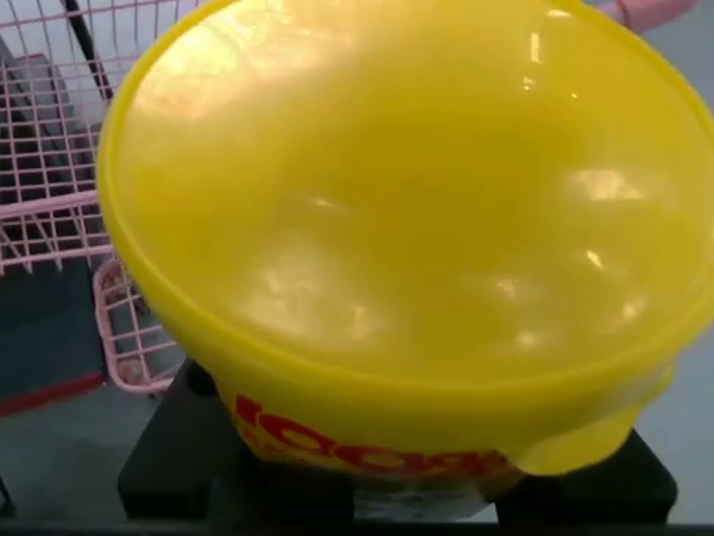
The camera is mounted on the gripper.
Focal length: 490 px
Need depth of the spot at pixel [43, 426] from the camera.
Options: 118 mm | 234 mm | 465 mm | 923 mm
923 mm
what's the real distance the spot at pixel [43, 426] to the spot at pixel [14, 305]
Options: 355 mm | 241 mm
241 mm
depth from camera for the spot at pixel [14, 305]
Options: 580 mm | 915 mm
915 mm
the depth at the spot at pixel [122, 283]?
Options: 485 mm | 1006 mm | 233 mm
1006 mm
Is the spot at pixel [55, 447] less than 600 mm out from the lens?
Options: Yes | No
No
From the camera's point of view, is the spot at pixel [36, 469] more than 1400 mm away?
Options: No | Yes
No
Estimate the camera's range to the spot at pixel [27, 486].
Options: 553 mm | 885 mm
885 mm
